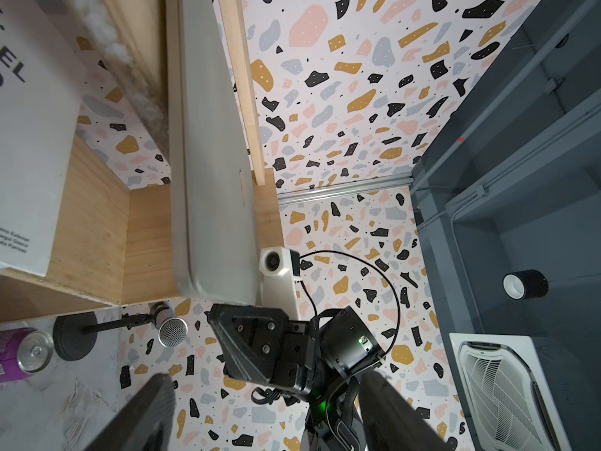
Depth of the spot at [398, 13] from the viewer?
approx. 42.4cm
Depth of the spot at [439, 41] from the viewer?
approx. 48.4cm
Depth of the spot at [334, 344] from the viewer?
approx. 30.7cm
Depth of the spot at [119, 12] from the viewer?
approx. 8.0cm
Depth of the spot at [445, 108] from the viewer?
approx. 63.9cm
Depth of the spot at [84, 238] from the viewer?
approx. 31.5cm
How long would a straight line from the spot at [439, 41] to the spot at [445, 108] be?
approx. 18.4cm
